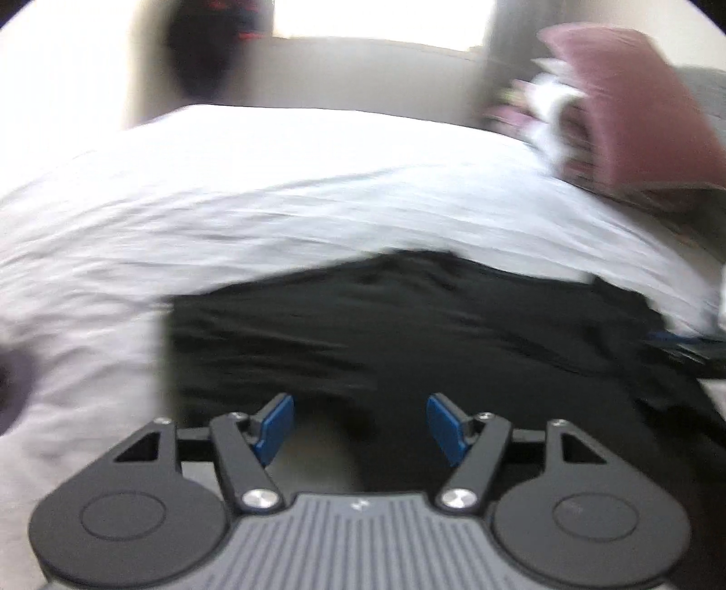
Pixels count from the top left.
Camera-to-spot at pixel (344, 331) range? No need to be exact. The spot at pixel (344, 331) sits about 9 inches away.
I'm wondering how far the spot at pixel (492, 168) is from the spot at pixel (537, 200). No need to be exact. Roughly 8 inches in a straight line.
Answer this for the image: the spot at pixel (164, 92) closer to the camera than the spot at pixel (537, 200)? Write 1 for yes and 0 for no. 0
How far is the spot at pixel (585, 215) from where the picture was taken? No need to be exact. It's roughly 20 inches from the lens.
